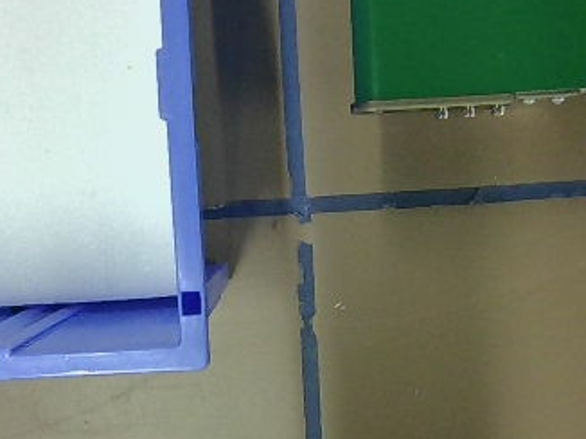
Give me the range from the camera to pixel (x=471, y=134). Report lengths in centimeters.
It's about 49.0 centimeters away.
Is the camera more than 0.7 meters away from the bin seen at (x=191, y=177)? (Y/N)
N.
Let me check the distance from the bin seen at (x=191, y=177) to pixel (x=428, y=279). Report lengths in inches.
The distance is about 7.6 inches.
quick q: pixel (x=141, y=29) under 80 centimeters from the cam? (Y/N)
Y.
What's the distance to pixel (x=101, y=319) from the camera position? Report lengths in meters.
It's about 0.431 meters away.
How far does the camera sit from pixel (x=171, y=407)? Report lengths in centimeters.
I'd estimate 49.6 centimeters.
